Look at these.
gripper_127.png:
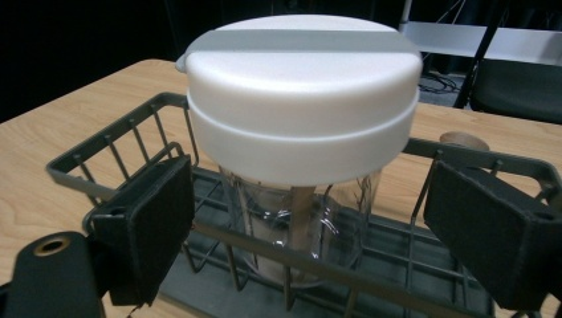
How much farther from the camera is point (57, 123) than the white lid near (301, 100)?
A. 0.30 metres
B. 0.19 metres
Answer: A.
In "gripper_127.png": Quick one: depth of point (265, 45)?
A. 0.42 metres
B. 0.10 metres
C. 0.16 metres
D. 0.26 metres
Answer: B.
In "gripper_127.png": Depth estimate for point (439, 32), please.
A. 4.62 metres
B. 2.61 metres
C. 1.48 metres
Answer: C.
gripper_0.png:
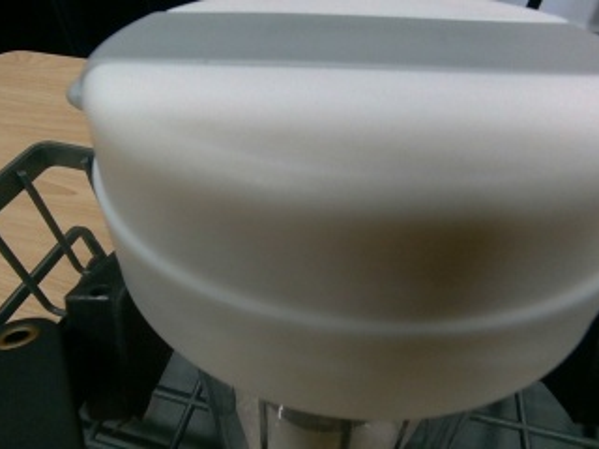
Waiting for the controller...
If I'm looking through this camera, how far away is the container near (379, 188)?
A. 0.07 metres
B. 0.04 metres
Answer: B.
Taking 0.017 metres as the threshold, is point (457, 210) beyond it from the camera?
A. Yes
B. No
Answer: A.
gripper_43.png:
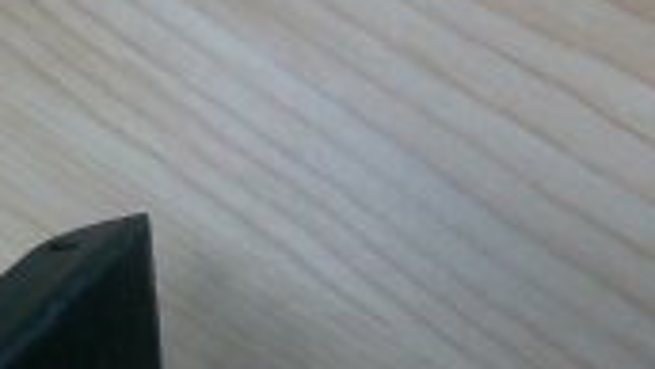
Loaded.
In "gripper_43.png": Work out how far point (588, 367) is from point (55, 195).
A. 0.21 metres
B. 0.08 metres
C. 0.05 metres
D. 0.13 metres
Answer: B.
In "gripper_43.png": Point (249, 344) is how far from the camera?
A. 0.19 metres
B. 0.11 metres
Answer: B.
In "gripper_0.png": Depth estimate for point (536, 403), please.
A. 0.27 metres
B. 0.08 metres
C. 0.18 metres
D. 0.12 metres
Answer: C.
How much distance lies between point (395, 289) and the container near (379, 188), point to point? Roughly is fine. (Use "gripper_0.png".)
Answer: 0.01 metres
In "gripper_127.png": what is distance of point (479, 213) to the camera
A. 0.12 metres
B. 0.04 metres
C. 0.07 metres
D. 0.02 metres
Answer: C.
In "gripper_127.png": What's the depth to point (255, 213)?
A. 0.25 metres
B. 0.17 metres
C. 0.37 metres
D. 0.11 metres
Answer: D.
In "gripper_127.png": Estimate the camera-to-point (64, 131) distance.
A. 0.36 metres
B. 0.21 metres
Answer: A.
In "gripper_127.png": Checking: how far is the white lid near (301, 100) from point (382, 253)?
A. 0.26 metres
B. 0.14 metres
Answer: B.
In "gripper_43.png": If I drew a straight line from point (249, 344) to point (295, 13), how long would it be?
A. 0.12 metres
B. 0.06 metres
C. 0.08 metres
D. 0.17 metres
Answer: B.
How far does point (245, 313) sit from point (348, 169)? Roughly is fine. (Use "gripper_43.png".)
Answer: 0.03 metres
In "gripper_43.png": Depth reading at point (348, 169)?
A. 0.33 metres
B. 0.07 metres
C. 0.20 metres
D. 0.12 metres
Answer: D.
